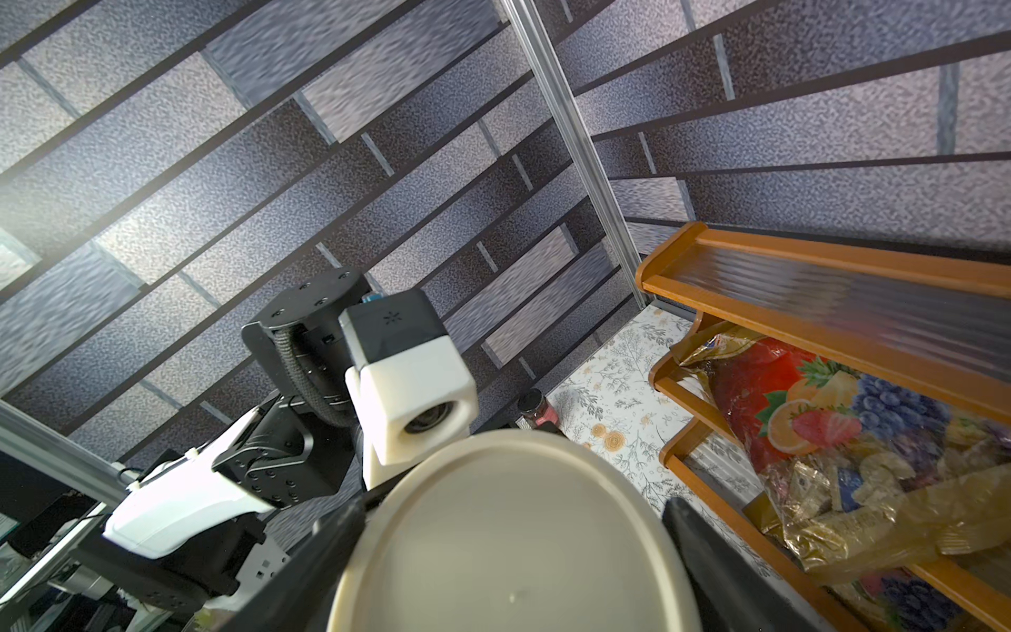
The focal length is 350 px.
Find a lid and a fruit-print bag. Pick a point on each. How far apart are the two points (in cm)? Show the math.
Lid: pixel (514, 536), depth ≈ 8.1 cm
Fruit-print bag: pixel (872, 462), depth ≈ 26.7 cm
Gap in the image plane ≈ 27.9 cm
Depth gap = 26.7 - 8.1 = 18.6 cm
Distance = √(gap in the image plane² + depth gap²) = √(27.9² + 18.6²) = 33.5 cm
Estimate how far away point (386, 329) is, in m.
0.122
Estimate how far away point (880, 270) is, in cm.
27.3
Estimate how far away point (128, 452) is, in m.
0.601
